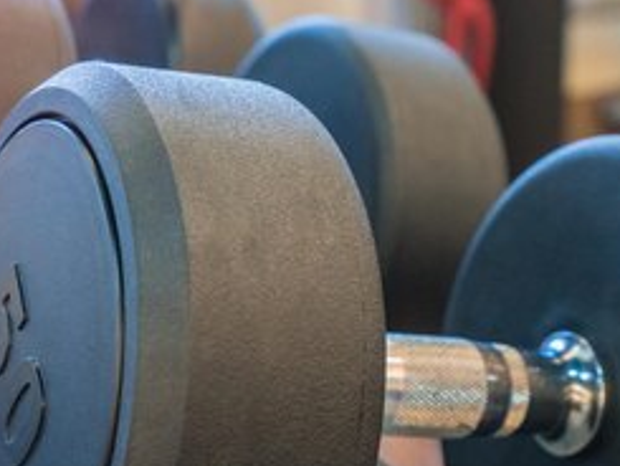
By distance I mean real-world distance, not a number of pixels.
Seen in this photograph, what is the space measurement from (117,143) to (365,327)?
4.1 inches

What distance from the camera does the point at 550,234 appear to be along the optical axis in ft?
2.27

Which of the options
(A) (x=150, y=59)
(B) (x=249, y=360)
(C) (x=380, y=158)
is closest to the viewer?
(B) (x=249, y=360)

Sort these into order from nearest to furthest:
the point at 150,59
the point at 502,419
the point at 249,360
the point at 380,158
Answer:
1. the point at 249,360
2. the point at 502,419
3. the point at 380,158
4. the point at 150,59

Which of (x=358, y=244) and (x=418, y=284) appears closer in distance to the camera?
(x=358, y=244)

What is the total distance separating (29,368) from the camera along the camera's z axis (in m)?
0.55

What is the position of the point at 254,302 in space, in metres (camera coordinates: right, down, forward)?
(-0.02, 0.02, 0.49)

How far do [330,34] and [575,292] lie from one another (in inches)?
9.4

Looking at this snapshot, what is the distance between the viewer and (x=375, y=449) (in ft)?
1.69

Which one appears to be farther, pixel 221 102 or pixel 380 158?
pixel 380 158

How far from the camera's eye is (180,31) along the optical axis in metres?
0.93

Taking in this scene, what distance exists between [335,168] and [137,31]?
0.45 m

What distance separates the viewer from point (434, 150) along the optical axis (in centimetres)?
81

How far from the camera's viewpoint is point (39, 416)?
539mm

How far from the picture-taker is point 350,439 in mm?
508

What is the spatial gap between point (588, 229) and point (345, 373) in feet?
0.67

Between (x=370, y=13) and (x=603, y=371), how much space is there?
2743 millimetres

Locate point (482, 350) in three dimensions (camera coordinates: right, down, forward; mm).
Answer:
(72, 49, 635)

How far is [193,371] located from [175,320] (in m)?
0.02

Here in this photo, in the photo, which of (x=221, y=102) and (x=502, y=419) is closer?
(x=221, y=102)

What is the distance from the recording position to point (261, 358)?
1.60 feet

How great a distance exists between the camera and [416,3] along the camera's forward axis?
9.58ft

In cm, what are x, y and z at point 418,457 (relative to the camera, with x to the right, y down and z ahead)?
(7, 15, 101)
